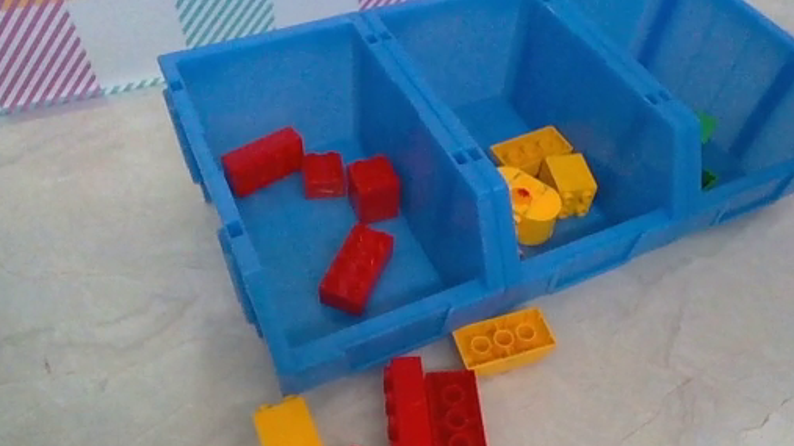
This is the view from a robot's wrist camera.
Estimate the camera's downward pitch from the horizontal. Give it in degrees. about 49 degrees
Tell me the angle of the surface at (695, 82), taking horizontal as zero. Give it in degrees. about 88 degrees
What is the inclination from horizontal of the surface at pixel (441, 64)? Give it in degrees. about 87 degrees
